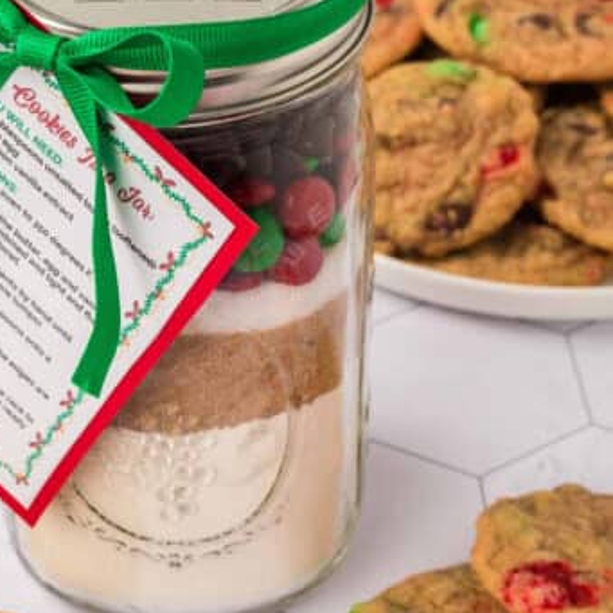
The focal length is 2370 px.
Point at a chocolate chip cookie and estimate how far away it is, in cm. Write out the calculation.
Position in the image: (448, 155)
Edge pixels: (430, 256), (466, 63)
Span in the image = sqrt((466 - 430)^2 + (256 - 63)^2) = 196 px
Physical span: about 5.5 cm
Depth = focal length * physical span / span in the image = 2370 * 5.5 / 196 = 66.5 cm
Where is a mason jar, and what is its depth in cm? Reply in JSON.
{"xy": [295, 290], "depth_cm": 53.0}
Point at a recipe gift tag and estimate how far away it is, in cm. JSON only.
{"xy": [20, 274], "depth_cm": 52.3}
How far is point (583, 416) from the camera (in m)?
0.652
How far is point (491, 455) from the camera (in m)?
0.637
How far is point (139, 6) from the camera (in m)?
0.497
